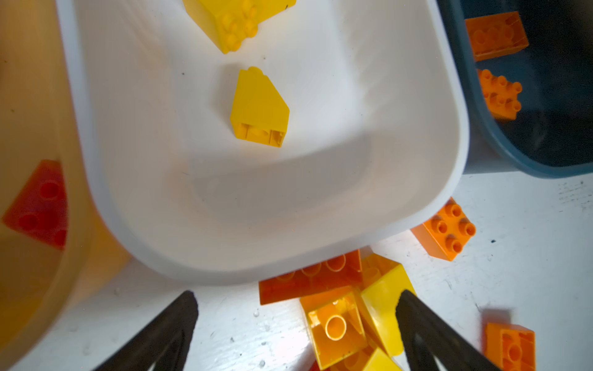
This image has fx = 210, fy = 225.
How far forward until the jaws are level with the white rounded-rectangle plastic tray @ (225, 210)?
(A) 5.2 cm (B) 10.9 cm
A
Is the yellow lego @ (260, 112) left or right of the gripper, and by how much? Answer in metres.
left 0.020 m
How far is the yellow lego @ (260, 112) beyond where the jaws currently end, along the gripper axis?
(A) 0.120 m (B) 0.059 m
B
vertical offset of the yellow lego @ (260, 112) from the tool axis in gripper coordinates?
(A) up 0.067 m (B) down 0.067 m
A
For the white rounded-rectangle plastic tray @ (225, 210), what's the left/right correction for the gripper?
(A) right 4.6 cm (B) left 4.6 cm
B
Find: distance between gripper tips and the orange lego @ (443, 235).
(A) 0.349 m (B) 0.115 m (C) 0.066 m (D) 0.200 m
B
